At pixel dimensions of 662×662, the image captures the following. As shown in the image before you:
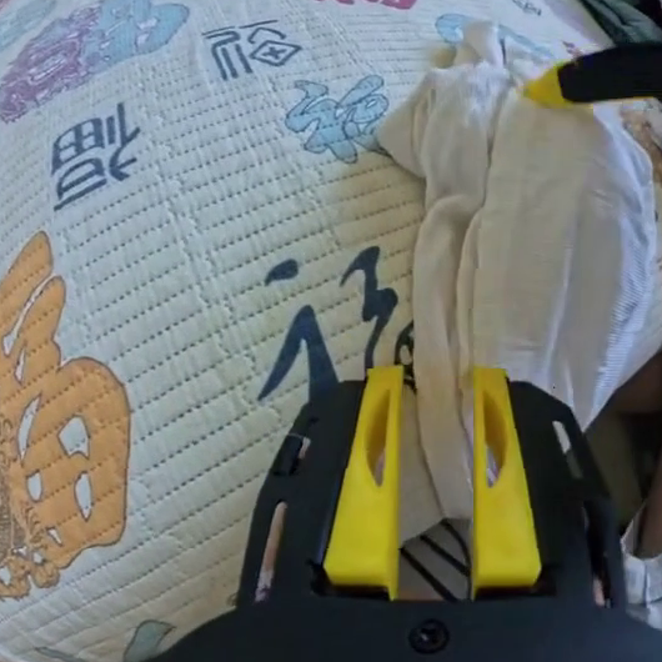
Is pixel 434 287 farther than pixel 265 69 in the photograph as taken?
No

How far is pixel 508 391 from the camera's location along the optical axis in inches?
3.66

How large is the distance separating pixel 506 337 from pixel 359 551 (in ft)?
0.41

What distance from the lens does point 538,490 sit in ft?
0.21

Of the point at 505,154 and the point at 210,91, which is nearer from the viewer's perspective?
the point at 505,154

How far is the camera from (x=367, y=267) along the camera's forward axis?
16.7 cm

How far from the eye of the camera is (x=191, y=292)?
0.15 meters

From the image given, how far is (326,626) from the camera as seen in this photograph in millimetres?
46

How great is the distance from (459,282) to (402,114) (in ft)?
0.32

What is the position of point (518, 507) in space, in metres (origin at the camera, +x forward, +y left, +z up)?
(0.060, -0.038, -0.038)

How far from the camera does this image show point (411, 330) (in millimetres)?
162

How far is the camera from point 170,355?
0.15 metres

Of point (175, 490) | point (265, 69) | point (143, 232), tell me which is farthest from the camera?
point (265, 69)

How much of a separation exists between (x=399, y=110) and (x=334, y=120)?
0.04 m

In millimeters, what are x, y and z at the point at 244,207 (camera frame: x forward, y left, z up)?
(167, 44, 58)

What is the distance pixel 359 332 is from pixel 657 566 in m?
0.26

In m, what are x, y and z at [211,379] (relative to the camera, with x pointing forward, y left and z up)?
(0.147, 0.051, -0.019)

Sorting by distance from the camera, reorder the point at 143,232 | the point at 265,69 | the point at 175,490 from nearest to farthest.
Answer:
1. the point at 175,490
2. the point at 143,232
3. the point at 265,69

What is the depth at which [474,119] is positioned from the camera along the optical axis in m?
0.15

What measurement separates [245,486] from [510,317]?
5.52 inches

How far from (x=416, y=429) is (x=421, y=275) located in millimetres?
73

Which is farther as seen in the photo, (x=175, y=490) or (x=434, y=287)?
(x=434, y=287)

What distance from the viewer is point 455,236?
162 millimetres
